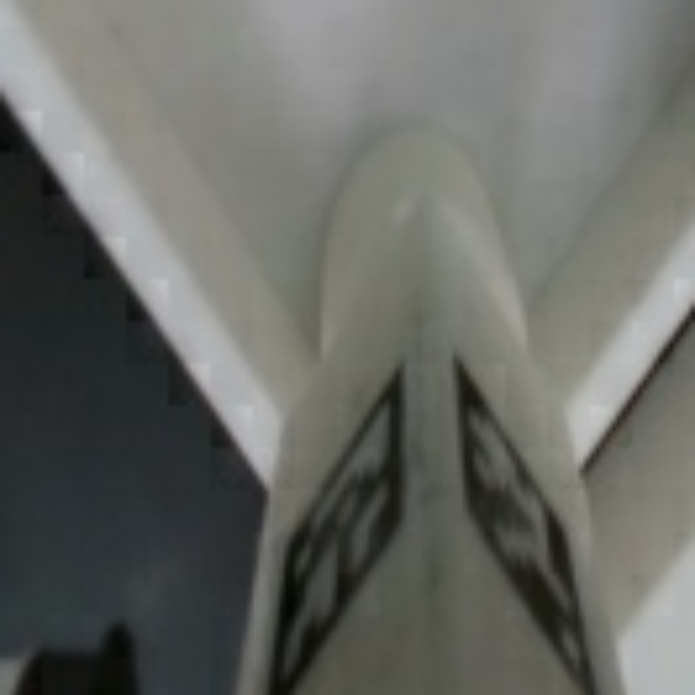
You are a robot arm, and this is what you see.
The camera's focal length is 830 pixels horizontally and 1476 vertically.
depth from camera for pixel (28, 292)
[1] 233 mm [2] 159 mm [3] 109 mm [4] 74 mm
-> 2
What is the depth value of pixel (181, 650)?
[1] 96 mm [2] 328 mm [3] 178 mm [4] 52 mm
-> 3
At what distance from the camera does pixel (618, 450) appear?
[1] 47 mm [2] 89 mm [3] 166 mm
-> 3
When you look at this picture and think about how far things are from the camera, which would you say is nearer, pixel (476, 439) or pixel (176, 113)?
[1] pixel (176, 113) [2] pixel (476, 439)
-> 2
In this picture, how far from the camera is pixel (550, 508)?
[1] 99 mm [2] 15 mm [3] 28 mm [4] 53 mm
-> 1
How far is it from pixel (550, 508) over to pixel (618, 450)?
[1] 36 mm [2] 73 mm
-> 2
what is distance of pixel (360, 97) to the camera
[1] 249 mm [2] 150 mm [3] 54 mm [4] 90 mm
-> 2
